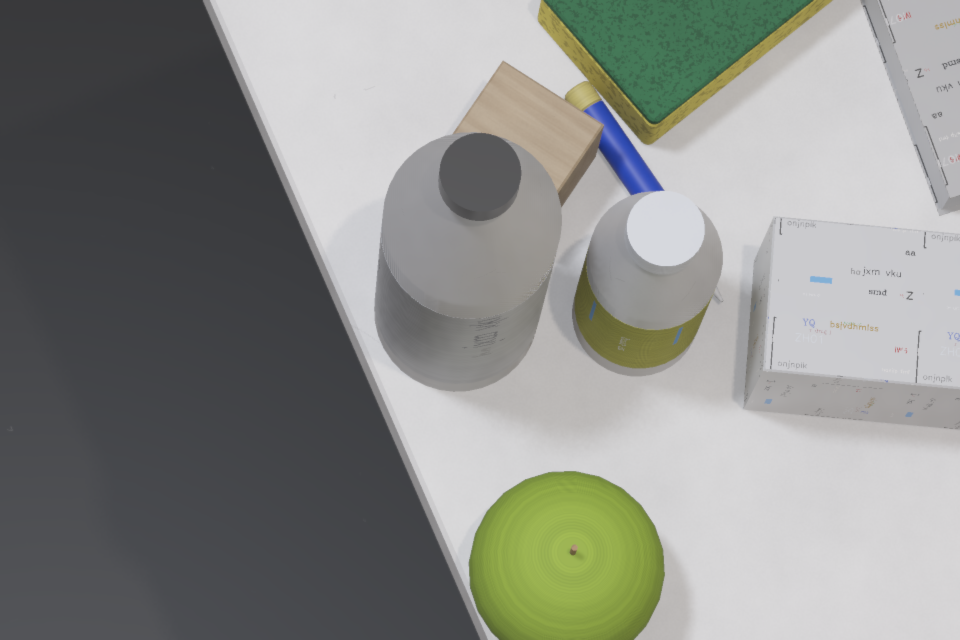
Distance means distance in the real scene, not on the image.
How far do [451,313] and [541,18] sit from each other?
0.204 metres

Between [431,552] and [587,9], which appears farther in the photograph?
[431,552]

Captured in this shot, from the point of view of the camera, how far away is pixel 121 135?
8.492 feet

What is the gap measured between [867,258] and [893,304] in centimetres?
2.1

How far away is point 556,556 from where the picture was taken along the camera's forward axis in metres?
1.596

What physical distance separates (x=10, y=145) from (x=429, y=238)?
1.101 m

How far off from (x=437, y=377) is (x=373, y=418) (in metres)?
0.891

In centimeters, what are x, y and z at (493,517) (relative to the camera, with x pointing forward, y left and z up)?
(161.8, -0.5, -7.9)

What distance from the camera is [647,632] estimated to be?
1.664 meters

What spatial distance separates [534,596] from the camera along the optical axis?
1.597 meters

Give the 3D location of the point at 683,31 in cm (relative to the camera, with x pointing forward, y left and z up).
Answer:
(168.7, -8.4, 12.0)

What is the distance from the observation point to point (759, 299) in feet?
5.451

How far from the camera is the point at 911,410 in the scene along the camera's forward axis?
166.3cm

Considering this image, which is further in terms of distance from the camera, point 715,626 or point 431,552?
point 431,552

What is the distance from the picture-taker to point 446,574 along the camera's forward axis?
253.1cm

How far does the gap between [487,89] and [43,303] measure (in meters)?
0.942

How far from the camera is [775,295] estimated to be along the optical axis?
1.625 meters

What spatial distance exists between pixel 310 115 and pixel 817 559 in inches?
11.09

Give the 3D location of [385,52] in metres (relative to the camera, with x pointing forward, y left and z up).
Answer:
(1.718, 0.040, 0.113)

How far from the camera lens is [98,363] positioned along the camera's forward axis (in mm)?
2552

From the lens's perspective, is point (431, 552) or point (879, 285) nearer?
point (879, 285)
